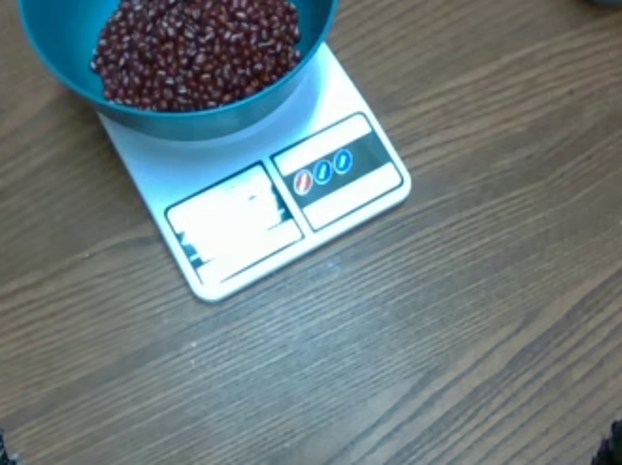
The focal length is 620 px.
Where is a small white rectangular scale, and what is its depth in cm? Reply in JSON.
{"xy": [255, 192], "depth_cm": 37.4}
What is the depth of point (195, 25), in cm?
36.2
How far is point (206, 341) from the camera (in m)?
0.365
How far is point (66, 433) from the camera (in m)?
0.346
